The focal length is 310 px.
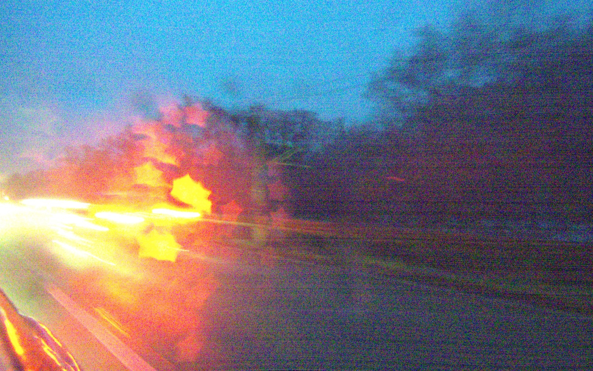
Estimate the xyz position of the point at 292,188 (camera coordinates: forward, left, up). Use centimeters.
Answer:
(3753, -12, -43)

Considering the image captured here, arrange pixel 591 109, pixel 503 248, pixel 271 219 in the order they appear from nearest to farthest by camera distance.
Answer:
pixel 503 248 < pixel 271 219 < pixel 591 109

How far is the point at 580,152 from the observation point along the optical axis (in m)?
29.7

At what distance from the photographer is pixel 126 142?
57.3m

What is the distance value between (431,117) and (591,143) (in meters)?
13.0

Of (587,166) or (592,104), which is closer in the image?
(587,166)

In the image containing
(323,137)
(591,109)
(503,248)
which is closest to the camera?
(503,248)

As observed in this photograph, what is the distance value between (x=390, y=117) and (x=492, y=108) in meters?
16.7

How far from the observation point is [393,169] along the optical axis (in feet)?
77.2

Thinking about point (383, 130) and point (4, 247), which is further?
point (383, 130)

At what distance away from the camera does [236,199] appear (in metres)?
44.2

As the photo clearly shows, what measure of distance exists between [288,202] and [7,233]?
105 feet

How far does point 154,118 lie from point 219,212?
2091 inches

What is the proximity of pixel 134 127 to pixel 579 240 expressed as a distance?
6796 cm

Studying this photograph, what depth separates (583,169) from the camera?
2945cm

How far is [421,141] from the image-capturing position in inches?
1218

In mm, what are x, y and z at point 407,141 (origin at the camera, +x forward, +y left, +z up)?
(30347, -11388, 4127)

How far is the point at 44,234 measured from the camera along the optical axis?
10599 mm

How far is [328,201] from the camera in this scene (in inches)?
1287

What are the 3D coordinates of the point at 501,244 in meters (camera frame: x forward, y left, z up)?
(4.59, -3.12, -0.86)

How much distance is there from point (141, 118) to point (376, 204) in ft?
150

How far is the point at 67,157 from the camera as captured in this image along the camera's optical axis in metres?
78.9

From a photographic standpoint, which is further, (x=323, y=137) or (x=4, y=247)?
(x=323, y=137)
